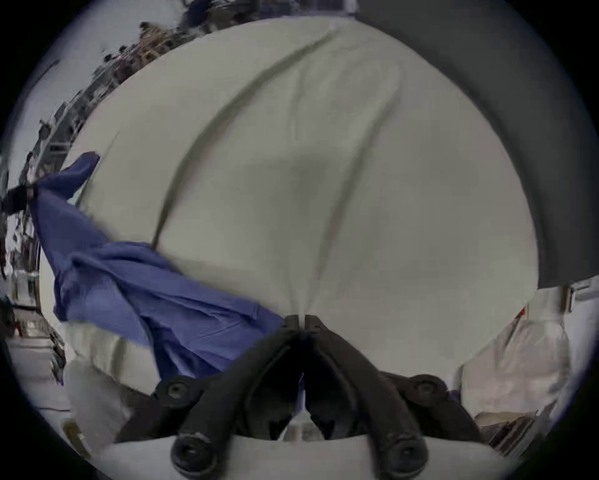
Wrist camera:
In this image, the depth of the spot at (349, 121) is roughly 7.9 in.
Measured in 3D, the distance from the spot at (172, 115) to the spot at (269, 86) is 6.9 in.
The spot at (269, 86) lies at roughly 8.2 in from the camera.
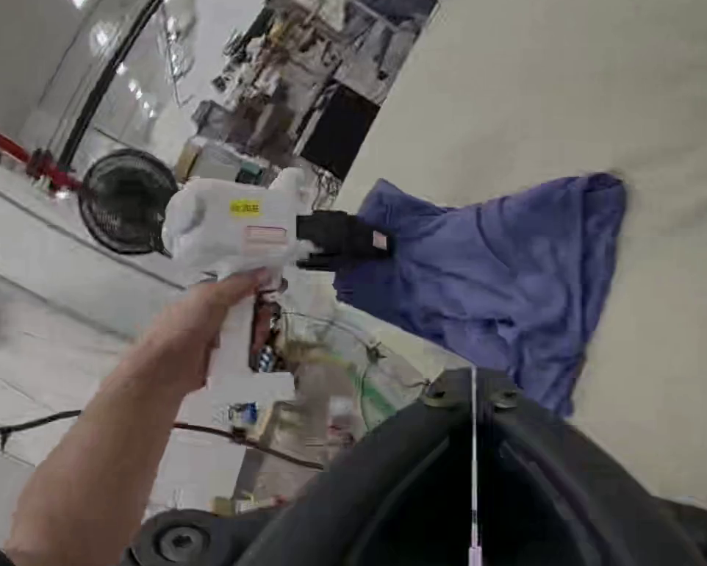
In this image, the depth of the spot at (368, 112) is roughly 72.8 in.
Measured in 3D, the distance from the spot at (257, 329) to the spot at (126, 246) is 45.9 in.
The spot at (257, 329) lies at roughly 15.0 in from the camera.
